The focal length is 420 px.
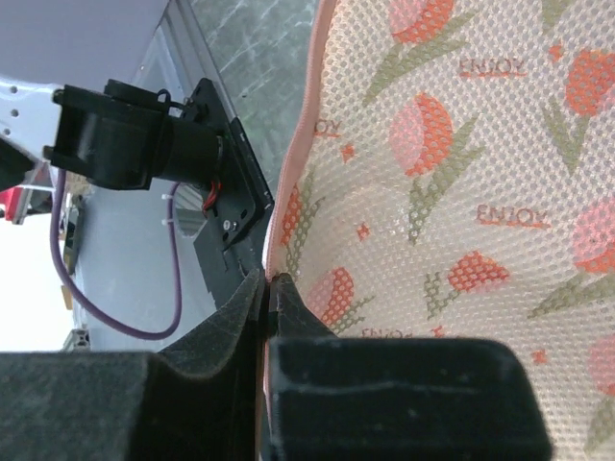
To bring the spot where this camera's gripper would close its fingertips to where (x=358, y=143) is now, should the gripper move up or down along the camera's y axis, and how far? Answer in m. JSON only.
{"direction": "up", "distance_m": 0.050}

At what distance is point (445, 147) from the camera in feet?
0.50

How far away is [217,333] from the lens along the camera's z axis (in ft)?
0.28

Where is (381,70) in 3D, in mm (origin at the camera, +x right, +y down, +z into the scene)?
(27, -58, 153)

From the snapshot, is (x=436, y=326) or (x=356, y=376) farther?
(x=436, y=326)

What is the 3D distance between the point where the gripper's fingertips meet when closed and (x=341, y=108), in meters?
0.07

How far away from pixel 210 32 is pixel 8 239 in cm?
263.4

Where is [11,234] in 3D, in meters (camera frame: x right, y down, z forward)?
(-1.834, 0.027, 2.469)

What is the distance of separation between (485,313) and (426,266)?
0.03 meters

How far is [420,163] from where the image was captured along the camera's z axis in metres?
0.15

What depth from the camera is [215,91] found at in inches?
17.83

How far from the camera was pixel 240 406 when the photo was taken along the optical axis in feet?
0.20

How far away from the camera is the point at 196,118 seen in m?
0.46

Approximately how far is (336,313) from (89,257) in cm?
70.3

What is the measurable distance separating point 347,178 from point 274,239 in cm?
3.6

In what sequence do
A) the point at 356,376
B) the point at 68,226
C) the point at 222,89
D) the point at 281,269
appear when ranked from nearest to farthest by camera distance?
the point at 356,376 → the point at 281,269 → the point at 222,89 → the point at 68,226

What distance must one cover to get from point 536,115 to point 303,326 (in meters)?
0.12

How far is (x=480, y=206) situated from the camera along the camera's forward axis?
0.15 metres

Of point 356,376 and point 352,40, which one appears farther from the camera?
point 352,40

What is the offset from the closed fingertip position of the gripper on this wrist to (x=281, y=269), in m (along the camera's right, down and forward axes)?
(0.003, -0.004, -0.002)

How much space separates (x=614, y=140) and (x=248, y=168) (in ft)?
0.99

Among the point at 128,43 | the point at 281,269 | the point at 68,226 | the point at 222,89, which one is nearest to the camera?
the point at 281,269

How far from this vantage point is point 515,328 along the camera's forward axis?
154 millimetres

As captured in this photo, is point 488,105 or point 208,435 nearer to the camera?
point 208,435

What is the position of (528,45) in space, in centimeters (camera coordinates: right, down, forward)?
(7.8, -6.5, 14.9)

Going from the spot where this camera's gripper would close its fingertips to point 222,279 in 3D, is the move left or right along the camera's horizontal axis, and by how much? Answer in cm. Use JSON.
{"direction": "left", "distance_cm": 7.1}

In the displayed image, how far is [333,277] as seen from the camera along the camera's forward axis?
0.514 ft
